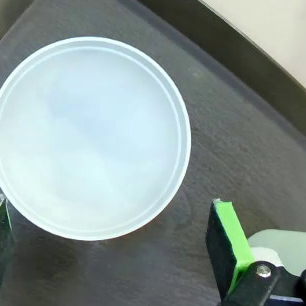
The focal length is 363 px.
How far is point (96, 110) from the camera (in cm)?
24.4
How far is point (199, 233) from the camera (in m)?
0.25
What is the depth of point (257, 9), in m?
0.30
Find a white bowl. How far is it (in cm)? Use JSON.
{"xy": [91, 137], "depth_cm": 24.2}
